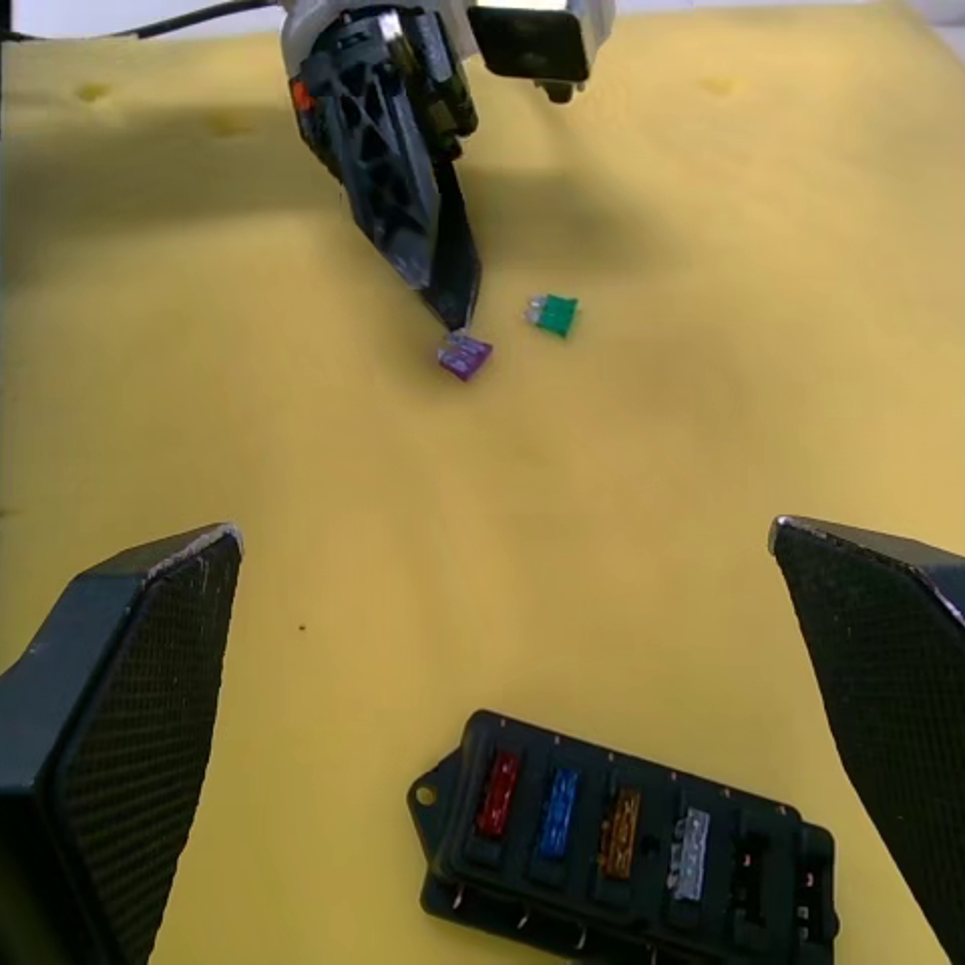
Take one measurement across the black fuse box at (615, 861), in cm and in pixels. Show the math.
True size: about 10.2 cm
Edge pixels: (409, 797), (837, 931)
Size in the image = sqrt((837 - 409)^2 + (931 - 797)^2) = 448 px
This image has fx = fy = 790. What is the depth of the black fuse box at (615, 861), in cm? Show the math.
Distance from the camera = focal length * true size / size in the image = 790 * 10.2 / 448 = 18.0 cm
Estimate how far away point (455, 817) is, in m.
0.185
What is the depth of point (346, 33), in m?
0.268
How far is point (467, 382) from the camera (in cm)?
27.7
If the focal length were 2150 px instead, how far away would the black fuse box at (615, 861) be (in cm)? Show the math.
Distance from the camera = focal length * true size / size in the image = 2150 * 10.2 / 448 = 49.0 cm
